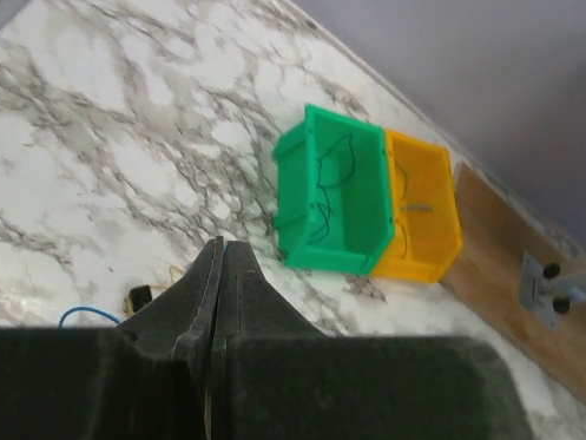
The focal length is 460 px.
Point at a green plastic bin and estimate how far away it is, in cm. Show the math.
Location: (334, 221)
Opposite edges: (332, 112), (335, 270)
Apparent size = √((335 - 332)² + (270 - 112)²) = 158 px
Actual size ≈ 18.4 cm
Depth = focal length × actual size / apparent size = 460 × 18.4 / 158 = 53.6 cm
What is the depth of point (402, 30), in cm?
67.3
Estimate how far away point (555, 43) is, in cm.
60.5
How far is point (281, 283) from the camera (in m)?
0.53
